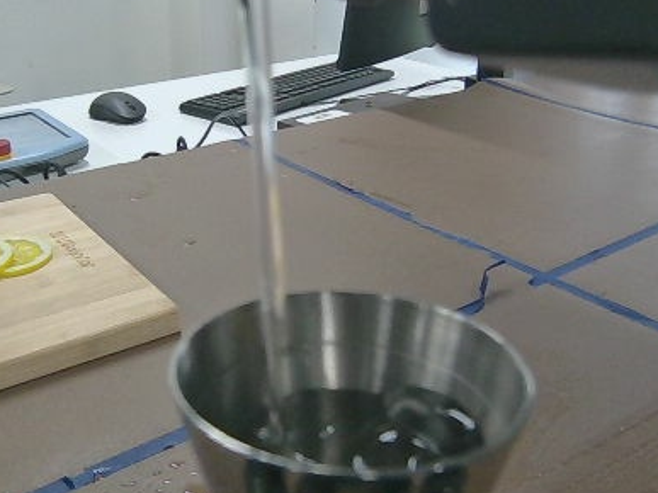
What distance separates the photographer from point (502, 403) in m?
0.147

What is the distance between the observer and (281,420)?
0.159 metres

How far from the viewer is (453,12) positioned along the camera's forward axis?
0.320 ft

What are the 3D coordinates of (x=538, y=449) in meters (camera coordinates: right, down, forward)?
(0.100, 0.098, 0.398)

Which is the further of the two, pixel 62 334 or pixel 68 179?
pixel 68 179

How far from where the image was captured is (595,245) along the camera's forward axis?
0.618 m

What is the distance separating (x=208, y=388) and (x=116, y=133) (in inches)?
43.78

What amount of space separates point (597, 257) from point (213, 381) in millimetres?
499

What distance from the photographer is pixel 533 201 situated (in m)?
0.696

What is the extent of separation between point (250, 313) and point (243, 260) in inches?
16.81

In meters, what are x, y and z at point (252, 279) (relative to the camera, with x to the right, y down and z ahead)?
(-0.053, 0.023, 0.552)

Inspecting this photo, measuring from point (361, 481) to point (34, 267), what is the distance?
44.4 cm

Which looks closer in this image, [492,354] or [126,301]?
[492,354]

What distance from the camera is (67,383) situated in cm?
43.3

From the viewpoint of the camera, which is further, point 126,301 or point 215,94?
point 215,94

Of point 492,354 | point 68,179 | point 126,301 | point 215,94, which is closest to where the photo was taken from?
point 492,354

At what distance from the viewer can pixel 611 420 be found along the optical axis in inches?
16.57

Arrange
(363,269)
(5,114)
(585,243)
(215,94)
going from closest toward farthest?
(363,269) < (585,243) < (5,114) < (215,94)

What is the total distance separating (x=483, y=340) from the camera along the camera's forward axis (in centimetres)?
15.5

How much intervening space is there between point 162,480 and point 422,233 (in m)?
0.326

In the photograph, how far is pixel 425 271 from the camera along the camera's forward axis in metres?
0.569

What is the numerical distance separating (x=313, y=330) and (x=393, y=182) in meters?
0.580

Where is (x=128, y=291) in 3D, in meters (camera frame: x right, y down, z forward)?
(-0.126, 0.029, 0.494)
